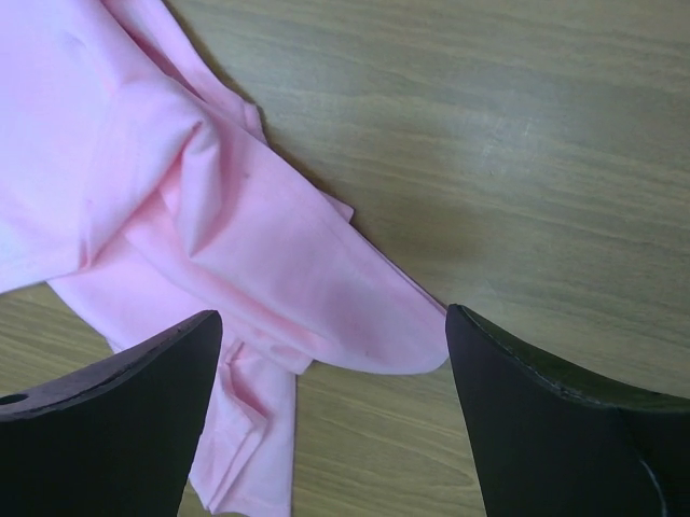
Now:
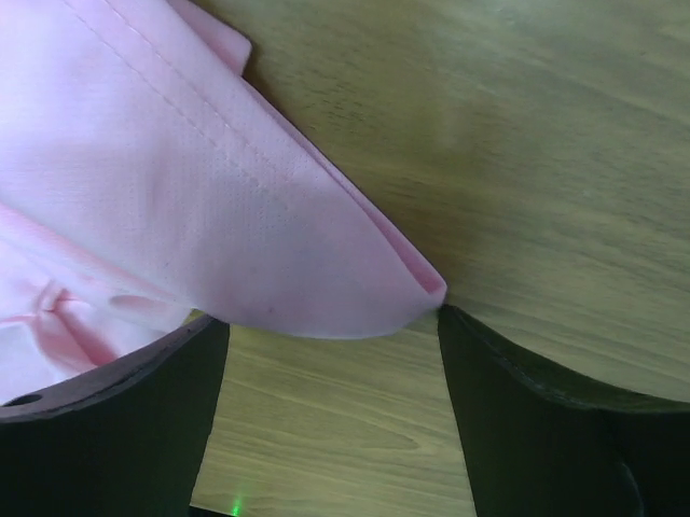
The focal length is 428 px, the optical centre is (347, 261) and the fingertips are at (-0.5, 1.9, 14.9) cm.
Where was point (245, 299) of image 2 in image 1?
[348, 345]
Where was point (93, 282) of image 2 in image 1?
[262, 335]
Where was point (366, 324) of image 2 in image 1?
[421, 363]
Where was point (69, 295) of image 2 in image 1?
[239, 353]
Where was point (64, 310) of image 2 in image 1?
[233, 365]
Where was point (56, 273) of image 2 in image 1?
[240, 331]
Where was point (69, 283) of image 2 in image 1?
[247, 338]
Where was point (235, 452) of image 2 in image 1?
[330, 496]
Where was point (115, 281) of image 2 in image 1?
[276, 333]
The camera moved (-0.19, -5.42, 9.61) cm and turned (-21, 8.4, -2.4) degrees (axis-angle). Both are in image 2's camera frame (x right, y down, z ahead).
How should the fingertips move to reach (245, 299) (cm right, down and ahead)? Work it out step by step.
Match in image 1: (348, 345)
Lens distortion: small
With the camera's turn undone = (348, 345) rotated by (21, -8.4, 2.4) degrees = (284, 185)
Disparity in y = 185 − 299 = -114 px
Pixels from centre = 185 − 261 = -76 px
Depth = (focal length × move down − pixels from centre × move ahead) / disparity = (428 × (-5.42) − (-76) × 9.61) / (-114) = (-2319.76 − (-730.36)) / (-114) = -1589.4 / (-114) = 13.9 cm
Right of the camera = (x − centre x) × depth / focal length = (245 − 347) × 13.9 / 428 = -3.3 cm
Down from the camera = (y − centre y) × depth / focal length = (299 − 261) × 13.9 / 428 = 1.2 cm
From the fingertips = (right, down, depth) − fingertips = (-3.3, 1.2, 13.9) − (-0.5, 1.9, 14.9) = (-2.8, -0.7, -1.0) cm
Is that point where the fingertips would close? maybe
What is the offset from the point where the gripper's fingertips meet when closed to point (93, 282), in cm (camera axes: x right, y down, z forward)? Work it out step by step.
Match in image 1: (262, 335)
Lens distortion: small
With the camera's turn undone = (262, 335) rotated by (21, -8.4, 2.4) degrees = (193, 171)
Disparity in y = 171 − 282 = -111 px
Pixels from centre = 171 − 261 = -90 px
Depth = (focal length × move down − pixels from centre × move ahead) / disparity = (428 × (-5.42) − (-90) × 9.61) / (-111) = (-2319.76 − (-864.9)) / (-111) = -1454.86 / (-111) = 13.1 cm
Right of the camera = (x − centre x) × depth / focal length = (93 − 347) × 13.1 / 428 = -7.8 cm
Down from the camera = (y − centre y) × depth / focal length = (282 − 261) × 13.1 / 428 = 0.6 cm
From the fingertips = (right, down, depth) − fingertips = (-7.8, 0.6, 13.1) − (-0.5, 1.9, 14.9) = (-7.3, -1.3, -1.8) cm
Is that point where the fingertips would close? no
